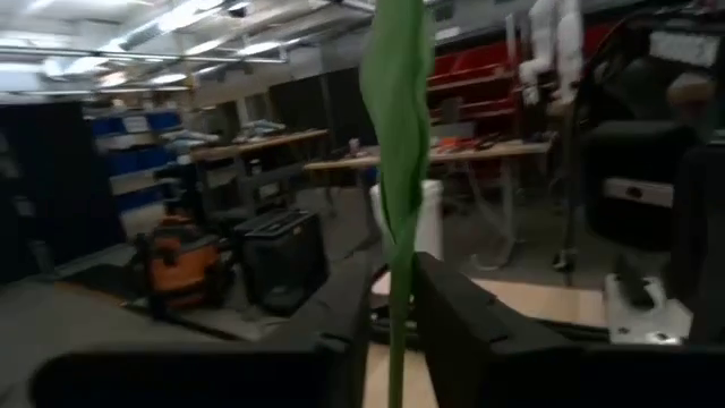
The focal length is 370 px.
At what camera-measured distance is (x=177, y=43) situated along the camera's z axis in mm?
4850

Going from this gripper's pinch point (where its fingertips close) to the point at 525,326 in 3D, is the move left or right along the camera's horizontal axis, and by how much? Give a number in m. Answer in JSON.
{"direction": "right", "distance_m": 0.018}

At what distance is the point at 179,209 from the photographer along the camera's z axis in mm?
3494

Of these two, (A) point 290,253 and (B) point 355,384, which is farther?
(A) point 290,253

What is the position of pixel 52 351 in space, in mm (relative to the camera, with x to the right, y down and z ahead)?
(-1837, 852, 2133)

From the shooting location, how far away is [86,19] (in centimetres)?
457.4

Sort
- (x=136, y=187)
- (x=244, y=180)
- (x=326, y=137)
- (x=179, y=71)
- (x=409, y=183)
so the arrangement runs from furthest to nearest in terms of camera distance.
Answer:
(x=179, y=71) → (x=136, y=187) → (x=326, y=137) → (x=244, y=180) → (x=409, y=183)

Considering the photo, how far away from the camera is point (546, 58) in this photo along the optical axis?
1.882 m

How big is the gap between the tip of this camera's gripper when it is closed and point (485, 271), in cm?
230.1

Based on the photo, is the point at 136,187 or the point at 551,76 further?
the point at 136,187

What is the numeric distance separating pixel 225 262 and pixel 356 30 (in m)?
3.563

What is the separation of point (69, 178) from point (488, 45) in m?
4.369

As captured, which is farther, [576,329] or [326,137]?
[326,137]

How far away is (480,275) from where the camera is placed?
2.205 meters

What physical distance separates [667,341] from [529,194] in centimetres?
325.0

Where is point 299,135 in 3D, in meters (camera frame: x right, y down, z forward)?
(-0.634, -0.695, 3.558)

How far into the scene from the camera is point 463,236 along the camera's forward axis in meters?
2.819

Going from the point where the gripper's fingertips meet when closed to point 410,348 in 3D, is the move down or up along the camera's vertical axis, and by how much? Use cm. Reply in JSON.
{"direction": "down", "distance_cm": 13.8}

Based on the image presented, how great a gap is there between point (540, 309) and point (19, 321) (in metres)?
3.558

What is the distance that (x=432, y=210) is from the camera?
7.354 feet

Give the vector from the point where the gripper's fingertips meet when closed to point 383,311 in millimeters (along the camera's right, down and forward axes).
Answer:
(13, 111, 348)

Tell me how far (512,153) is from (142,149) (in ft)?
14.438

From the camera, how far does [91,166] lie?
12.886 ft

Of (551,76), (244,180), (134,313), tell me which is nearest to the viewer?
(551,76)

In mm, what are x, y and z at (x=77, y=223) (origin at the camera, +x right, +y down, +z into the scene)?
(-3007, 175, 3794)

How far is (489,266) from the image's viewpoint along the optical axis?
2294 millimetres

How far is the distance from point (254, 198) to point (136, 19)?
3265 mm
